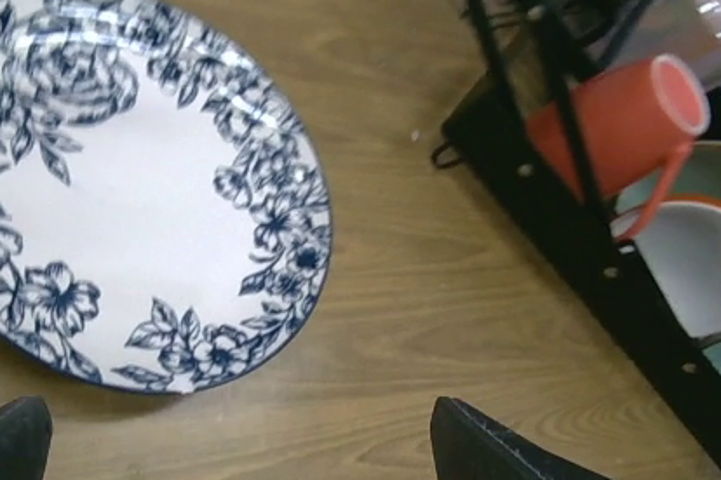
On screen, relative to the patterned plate @ 114,183, is the orange mug up or down? Return JSON.
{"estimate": "up"}
Which side of the image would the patterned plate @ 114,183 move toward on its way to the orange mug, the left or the right? Return JSON.
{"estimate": "right"}
Will moving the gripper forward by 0.4 meters undershoot the orange mug at the fingertips? Return JSON.
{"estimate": false}
